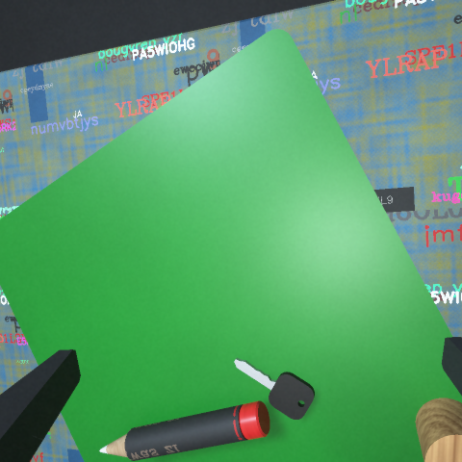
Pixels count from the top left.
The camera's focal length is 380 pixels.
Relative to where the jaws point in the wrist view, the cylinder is 74 mm down.
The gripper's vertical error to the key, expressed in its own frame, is 90 mm down.
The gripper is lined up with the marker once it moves 38 mm to the left and 114 mm down.
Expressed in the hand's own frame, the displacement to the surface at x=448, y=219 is 97 mm to the right, 12 mm up and 95 mm forward.
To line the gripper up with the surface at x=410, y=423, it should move 83 mm to the right and 97 mm down.
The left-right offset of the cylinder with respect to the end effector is 87 mm to the right.
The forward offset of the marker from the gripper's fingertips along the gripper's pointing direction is 87 mm.
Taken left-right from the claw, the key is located 14 mm to the right.
